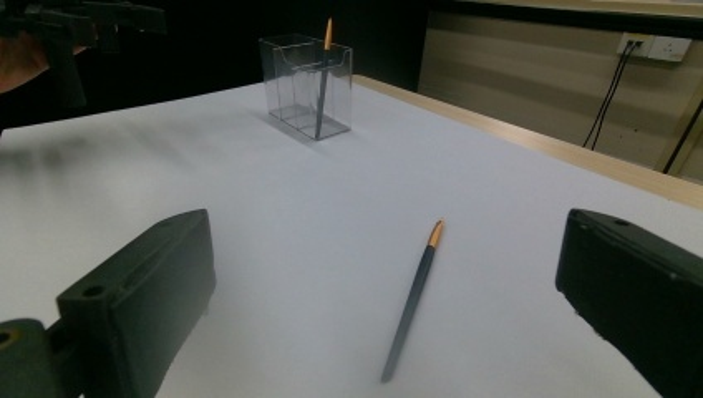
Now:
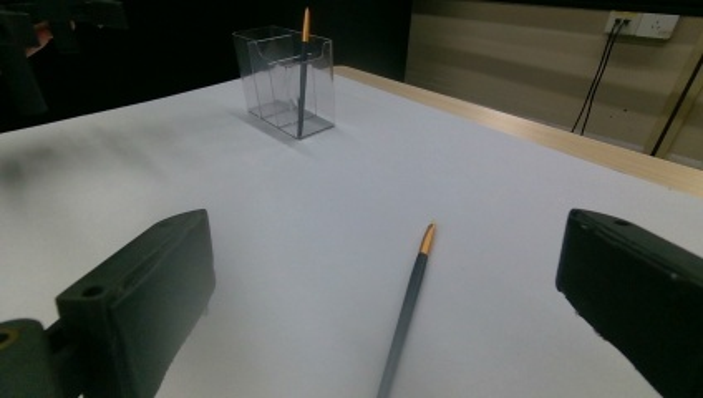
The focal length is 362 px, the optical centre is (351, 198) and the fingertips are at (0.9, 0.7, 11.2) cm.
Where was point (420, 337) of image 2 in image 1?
[421, 336]
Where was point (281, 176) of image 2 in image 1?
[298, 173]
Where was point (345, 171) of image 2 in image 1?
[359, 172]
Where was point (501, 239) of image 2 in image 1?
[505, 240]
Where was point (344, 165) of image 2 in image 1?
[358, 165]
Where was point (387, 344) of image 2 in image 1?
[387, 343]
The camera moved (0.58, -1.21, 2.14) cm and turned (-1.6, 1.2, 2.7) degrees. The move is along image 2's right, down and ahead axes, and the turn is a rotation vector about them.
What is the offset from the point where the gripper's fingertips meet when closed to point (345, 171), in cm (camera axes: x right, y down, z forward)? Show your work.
Same point in image 1: (359, 172)
Lens distortion: small
Without the rotation = (359, 172) rotated by (1.6, -1.2, -2.7) degrees = (350, 162)
Parallax in y = 162 - 171 = -9 px, too small to triangulate
Depth ≈ 35.6 cm
Right of the camera = (x - centre x) × depth / focal length = (345 - 351) × 35.6 / 362 = -0.6 cm
Down from the camera = (y - centre y) × depth / focal length = (171 - 198) × 35.6 / 362 = -2.7 cm
Offset = (right, down, depth) - fingertips = (-0.6, -2.7, 35.6) - (0.9, 0.7, 11.2) = (-1.5, -3.4, 24.4) cm
If I closed now, would that point be between the fingertips? no
